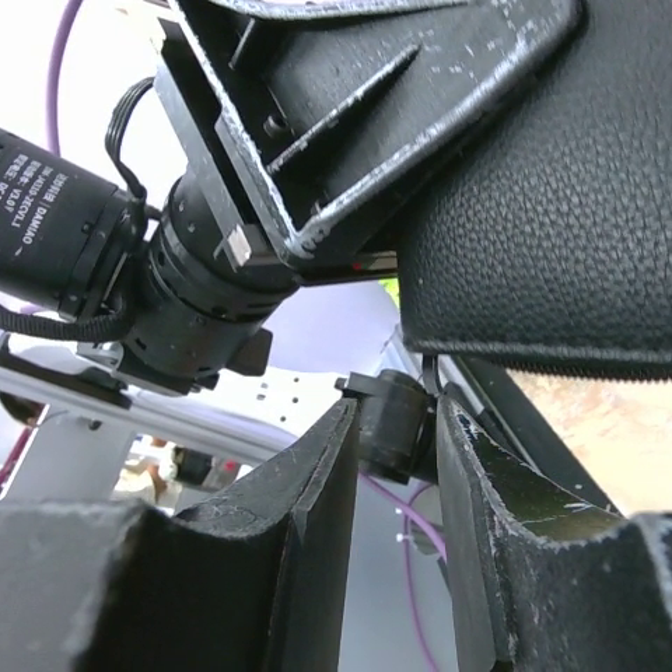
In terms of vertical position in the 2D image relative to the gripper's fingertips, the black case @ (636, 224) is further up.
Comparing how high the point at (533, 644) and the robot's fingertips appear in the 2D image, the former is lower.
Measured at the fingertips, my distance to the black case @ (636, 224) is 7.8 cm.
